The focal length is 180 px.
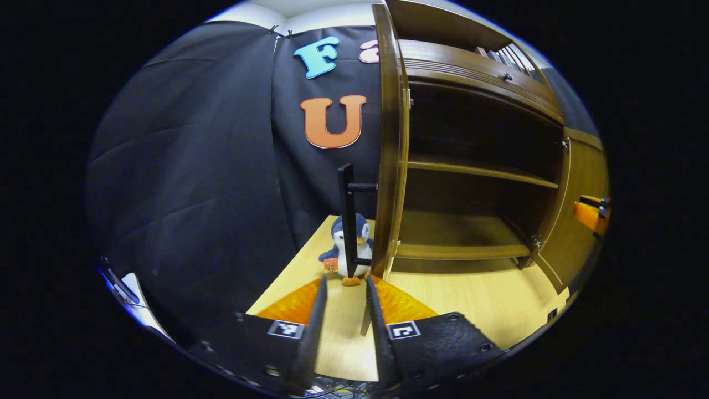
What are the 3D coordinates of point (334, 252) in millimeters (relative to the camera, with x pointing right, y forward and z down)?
(-50, 432, 150)

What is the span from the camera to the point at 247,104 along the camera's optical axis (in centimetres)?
52.3

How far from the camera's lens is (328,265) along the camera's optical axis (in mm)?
413

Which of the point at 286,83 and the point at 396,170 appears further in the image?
the point at 286,83

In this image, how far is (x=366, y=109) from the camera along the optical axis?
665 millimetres

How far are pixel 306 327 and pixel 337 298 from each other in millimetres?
360

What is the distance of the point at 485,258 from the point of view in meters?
0.39

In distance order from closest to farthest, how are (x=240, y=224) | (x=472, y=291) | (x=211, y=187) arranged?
1. (x=472, y=291)
2. (x=211, y=187)
3. (x=240, y=224)

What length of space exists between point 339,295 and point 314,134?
709 mm

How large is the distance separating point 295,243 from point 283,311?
0.96m

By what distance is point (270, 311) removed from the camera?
0.08m

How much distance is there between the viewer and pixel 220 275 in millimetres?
512

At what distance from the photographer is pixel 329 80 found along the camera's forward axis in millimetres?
626

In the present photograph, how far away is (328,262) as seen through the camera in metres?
0.41

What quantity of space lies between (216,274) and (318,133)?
818 millimetres

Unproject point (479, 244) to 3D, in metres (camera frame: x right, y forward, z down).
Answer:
(0.406, 0.452, 0.159)

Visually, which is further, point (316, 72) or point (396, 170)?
point (316, 72)

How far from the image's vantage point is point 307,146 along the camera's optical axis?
0.75m

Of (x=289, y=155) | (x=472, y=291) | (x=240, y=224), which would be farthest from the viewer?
(x=289, y=155)

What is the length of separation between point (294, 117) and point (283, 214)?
52.4cm

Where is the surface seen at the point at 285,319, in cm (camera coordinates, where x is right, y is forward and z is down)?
(-3.9, 7.4, 7.7)

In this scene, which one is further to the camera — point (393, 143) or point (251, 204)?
point (251, 204)

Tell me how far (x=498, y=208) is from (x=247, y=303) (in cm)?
129.6
